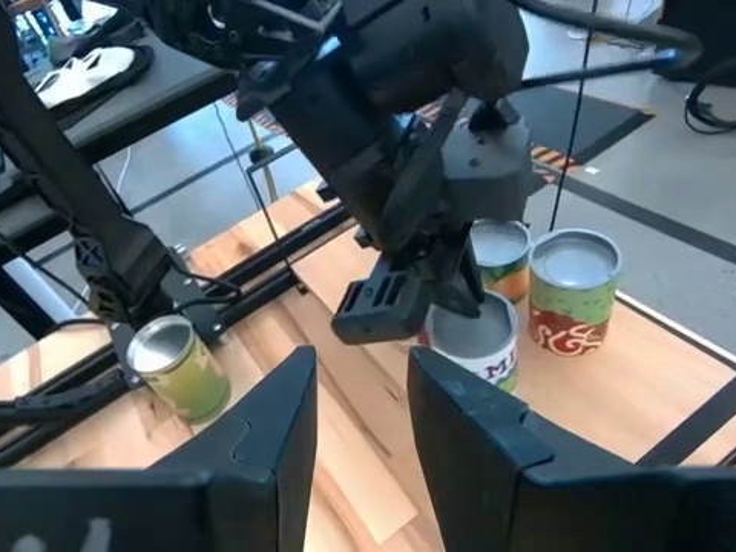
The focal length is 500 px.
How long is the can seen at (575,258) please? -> Approximately 102 mm.
